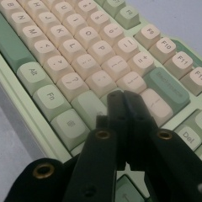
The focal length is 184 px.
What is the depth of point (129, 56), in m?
0.149
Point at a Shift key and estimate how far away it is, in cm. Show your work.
Position in the image: (92, 108)
Edge pixels: (81, 116), (100, 101)
Size in the image = sqrt((100 - 81)**2 + (116 - 101)**2) = 24 px
Physical size ~ 1.6 cm
Distance = focal length * physical size / size in the image = 184 * 1.6 / 24 = 12.3 cm
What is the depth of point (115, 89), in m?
0.133
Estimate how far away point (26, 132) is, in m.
0.134
